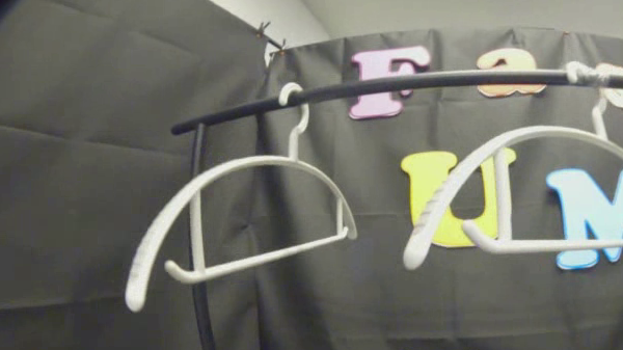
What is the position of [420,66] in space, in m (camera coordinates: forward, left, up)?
(1.065, -0.347, 0.440)

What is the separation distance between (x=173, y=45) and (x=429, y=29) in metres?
0.92

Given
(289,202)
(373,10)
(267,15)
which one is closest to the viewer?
(289,202)

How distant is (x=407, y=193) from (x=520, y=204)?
32.2 cm

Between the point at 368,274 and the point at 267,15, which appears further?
the point at 267,15

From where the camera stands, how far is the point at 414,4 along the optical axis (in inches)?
85.34

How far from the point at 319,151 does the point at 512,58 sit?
2.495 ft

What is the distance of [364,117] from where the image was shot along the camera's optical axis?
1.07 m

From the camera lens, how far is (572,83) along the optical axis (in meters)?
0.23

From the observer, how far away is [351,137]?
1068mm

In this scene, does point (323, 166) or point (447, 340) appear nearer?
point (447, 340)

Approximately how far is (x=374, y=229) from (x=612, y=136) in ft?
2.61

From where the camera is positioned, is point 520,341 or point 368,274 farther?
point 368,274

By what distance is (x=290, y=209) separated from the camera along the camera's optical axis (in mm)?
1046

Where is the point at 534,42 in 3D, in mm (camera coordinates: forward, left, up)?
(934, -747, 605)

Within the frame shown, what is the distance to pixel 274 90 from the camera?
1.26 m

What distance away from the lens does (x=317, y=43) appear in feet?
4.28

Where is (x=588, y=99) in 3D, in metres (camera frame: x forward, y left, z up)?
(0.762, -0.833, 0.326)

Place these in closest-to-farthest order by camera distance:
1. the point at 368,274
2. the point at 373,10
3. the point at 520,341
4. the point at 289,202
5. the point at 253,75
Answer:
1. the point at 520,341
2. the point at 368,274
3. the point at 289,202
4. the point at 253,75
5. the point at 373,10

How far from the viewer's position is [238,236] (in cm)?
103.8

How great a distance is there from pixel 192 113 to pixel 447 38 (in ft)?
3.03

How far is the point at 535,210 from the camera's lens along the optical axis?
0.73 metres

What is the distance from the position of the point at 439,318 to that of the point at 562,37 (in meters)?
1.21
